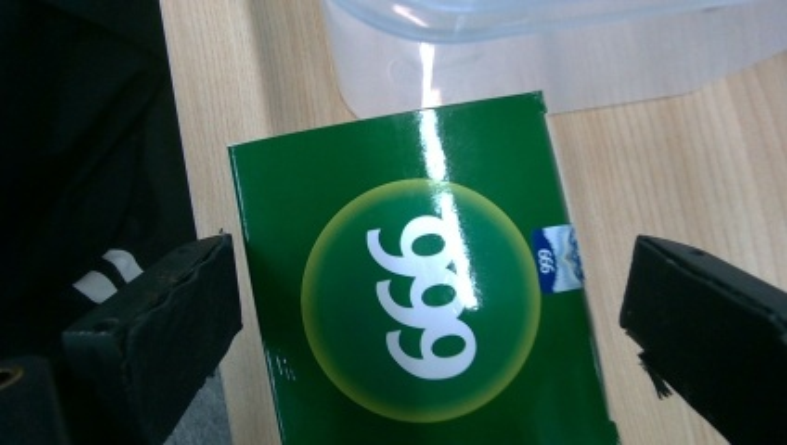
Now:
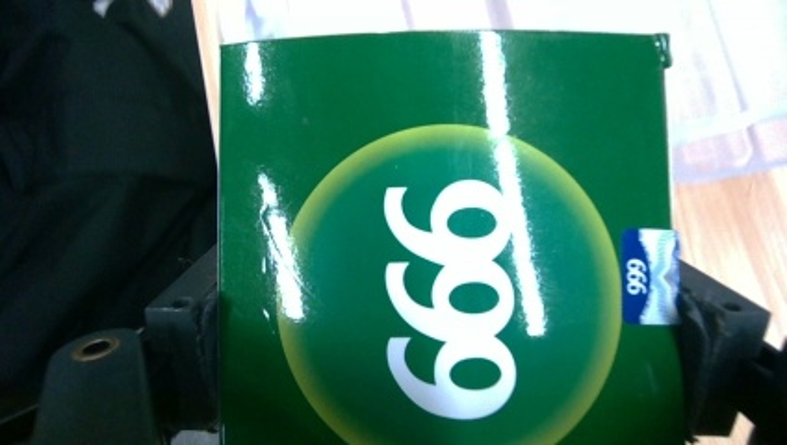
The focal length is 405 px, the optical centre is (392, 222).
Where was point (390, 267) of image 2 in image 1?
moved
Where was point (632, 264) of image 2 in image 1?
moved
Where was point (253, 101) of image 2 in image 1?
moved
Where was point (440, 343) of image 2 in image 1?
moved
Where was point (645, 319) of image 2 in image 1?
moved
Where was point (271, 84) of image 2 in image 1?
moved
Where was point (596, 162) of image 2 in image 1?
moved
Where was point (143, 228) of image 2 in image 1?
[54, 107]
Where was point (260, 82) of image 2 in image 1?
moved
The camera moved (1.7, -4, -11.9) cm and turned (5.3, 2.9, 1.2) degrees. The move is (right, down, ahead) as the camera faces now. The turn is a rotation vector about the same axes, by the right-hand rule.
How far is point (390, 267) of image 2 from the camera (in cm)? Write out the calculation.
Same point in image 1: it moved, so can't triangulate
Depth by eye ≈ 6.7 cm
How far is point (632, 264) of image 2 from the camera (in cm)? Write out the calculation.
Same point in image 1: it moved, so can't triangulate
Depth by eye ≈ 6.8 cm
